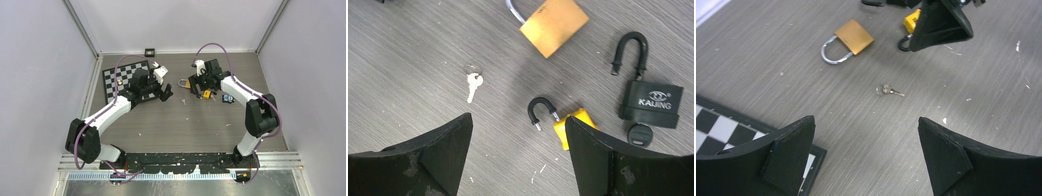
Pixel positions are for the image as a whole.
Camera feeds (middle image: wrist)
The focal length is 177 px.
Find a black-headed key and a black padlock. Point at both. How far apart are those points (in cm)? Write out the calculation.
Black-headed key: pixel (640, 136), depth ≈ 21.0 cm
Black padlock: pixel (651, 104), depth ≈ 19.5 cm
Offset in the image plane ≈ 3.9 cm
Depth offset = 21.0 − 19.5 = 1.5 cm
Straight-line distance = √(offset in the image plane² + depth offset²) = √(3.9² + 1.5²) = 4.2 cm
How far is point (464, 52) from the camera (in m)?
0.244
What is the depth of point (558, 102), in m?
0.237
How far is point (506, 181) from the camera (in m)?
0.269
